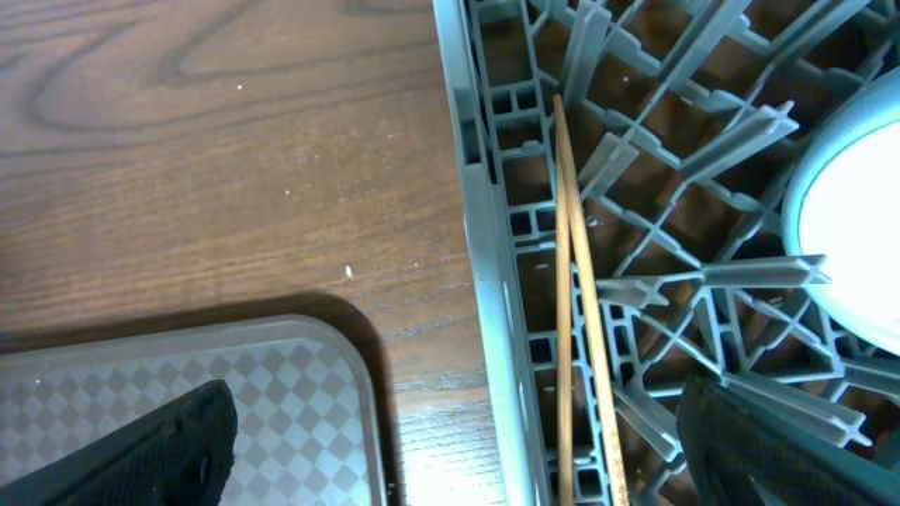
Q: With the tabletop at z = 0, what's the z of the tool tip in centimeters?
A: 16.5 cm
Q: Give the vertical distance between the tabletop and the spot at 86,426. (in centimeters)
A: 0.0 cm
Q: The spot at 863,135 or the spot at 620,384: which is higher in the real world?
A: the spot at 863,135
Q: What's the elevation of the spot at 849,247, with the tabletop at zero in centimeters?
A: 7.6 cm
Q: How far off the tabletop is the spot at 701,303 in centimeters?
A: 1.8 cm
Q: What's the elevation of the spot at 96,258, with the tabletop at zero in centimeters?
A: 0.0 cm
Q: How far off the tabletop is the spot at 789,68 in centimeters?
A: 1.8 cm
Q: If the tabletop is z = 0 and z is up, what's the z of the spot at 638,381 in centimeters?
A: 2.2 cm
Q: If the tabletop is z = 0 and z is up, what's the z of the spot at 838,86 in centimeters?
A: 2.2 cm
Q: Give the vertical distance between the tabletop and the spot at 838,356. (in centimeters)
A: 2.1 cm
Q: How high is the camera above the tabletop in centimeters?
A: 26.1 cm
